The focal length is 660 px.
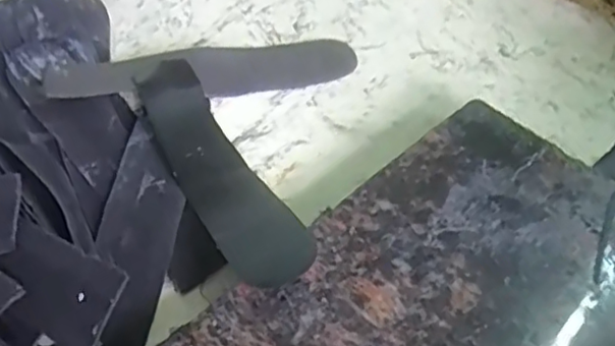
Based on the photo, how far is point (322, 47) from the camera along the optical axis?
0.399 m

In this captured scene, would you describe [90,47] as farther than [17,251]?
Yes

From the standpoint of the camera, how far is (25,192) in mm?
283

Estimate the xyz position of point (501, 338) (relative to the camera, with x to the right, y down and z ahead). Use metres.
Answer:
(0.075, 0.064, 0.254)

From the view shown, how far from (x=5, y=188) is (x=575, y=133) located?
0.928 ft

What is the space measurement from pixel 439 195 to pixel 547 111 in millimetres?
108

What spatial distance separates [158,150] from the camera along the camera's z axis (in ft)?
1.120

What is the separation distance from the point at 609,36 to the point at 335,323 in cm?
26.1

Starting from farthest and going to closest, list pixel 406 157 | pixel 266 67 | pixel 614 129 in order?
pixel 266 67, pixel 614 129, pixel 406 157

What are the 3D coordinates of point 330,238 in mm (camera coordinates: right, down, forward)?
(10, 28, 283)

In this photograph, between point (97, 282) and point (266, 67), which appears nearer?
point (97, 282)

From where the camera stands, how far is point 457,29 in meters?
0.407

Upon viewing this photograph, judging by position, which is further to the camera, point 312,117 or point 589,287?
point 312,117

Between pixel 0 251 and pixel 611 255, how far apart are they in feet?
0.835

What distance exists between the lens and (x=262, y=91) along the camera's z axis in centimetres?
37.8

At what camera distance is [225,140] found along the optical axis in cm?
35.0

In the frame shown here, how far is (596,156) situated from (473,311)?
0.131 metres

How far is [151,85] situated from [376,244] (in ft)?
0.549

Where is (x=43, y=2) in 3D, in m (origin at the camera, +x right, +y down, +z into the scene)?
(-0.163, -0.105, 0.404)

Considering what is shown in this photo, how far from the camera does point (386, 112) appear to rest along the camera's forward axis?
363 millimetres

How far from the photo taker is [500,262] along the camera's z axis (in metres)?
0.275

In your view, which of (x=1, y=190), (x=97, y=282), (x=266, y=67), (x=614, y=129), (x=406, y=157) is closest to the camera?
(x=97, y=282)

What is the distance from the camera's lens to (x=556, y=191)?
0.971ft
